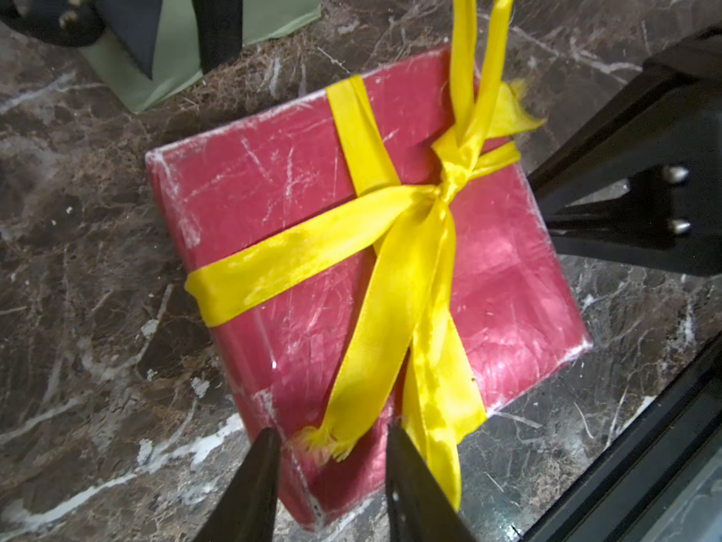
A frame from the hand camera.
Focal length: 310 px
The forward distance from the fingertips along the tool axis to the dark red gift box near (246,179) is 4.1 cm.
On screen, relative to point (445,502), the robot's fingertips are higher.
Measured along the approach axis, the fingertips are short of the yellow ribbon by 4.2 cm.
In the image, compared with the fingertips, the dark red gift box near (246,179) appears higher.
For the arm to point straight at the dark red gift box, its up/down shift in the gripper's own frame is 6.8 cm up.
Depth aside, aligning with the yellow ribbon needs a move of 2.3 cm right and 5.5 cm up.
